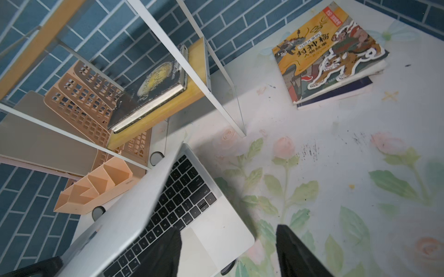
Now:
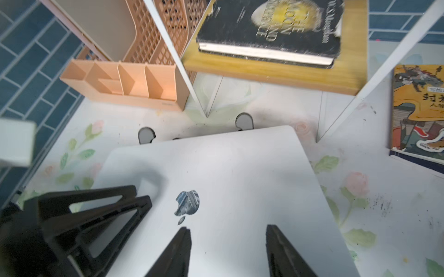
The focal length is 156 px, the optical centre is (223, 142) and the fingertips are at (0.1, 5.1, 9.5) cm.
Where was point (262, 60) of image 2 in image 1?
[148, 113]
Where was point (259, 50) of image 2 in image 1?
[142, 109]
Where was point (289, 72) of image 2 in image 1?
[170, 108]
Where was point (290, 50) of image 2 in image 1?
[156, 97]
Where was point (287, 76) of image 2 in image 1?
[171, 112]
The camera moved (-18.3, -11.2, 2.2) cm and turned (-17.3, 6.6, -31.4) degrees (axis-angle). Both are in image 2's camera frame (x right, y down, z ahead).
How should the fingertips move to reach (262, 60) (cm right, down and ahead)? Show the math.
Match in image 1: (148, 113)
Lens distortion: small
Without the rotation = (148, 113) rotated by (17.3, -6.6, 31.4) degrees = (158, 7)
Shift in x = 158 - 262 = -104 px
Pixels from centre = 158 - 223 = -65 px
Depth = (focal length * move right - pixels from centre * move ahead) / shift = (156 * (-18.3) - (-65) * 2.2) / (-104) = (-2854.8 - (-143)) / (-104) = -2711.8 / (-104) = 26.1 cm
Right of the camera ~ 6.5 cm
Down from the camera ~ -12.9 cm
From the fingertips = (right, down, depth) - fingertips = (6.5, -12.9, 26.1) - (0.1, 5.1, 9.5) = (6.4, -18.0, 16.6) cm
If I closed now, would that point be between the fingertips? no
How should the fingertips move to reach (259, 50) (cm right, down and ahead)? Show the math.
Match in image 1: (142, 109)
Lens distortion: small
Without the rotation = (142, 109) rotated by (17.3, -6.6, 31.4) degrees = (153, -3)
Shift in x = 153 - 259 = -106 px
Pixels from centre = 153 - 223 = -70 px
Depth = (focal length * move right - pixels from centre * move ahead) / shift = (156 * (-18.3) - (-70) * 2.2) / (-106) = (-2854.8 - (-154)) / (-106) = -2700.8 / (-106) = 25.5 cm
Right of the camera ~ 5.9 cm
Down from the camera ~ -14.1 cm
From the fingertips = (right, down, depth) - fingertips = (5.9, -14.1, 25.5) - (0.1, 5.1, 9.5) = (5.8, -19.2, 16.0) cm
If I closed now, would that point be between the fingertips? no
